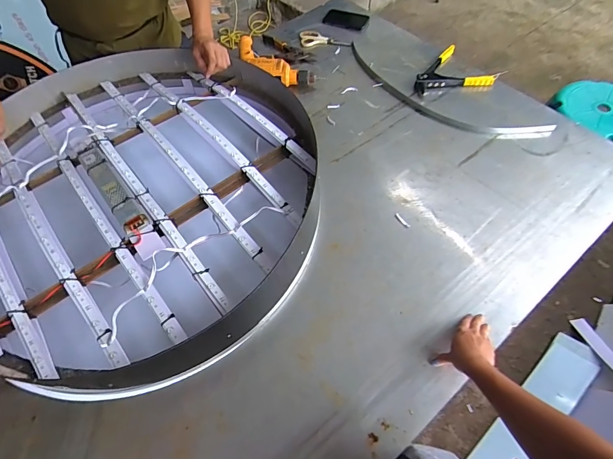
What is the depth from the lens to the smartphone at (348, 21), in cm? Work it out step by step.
Edge pixels: (324, 16), (367, 24)
Actual span across the line of sight ≈ 16.6 cm
Apparent span = √((367 − 324)² + (24 − 16)²) = 44 px
Focal length ≈ 360 px
Distance from the camera = focal length × actual span ÷ apparent span = 360 × 16.6 ÷ 44 = 135.8 cm
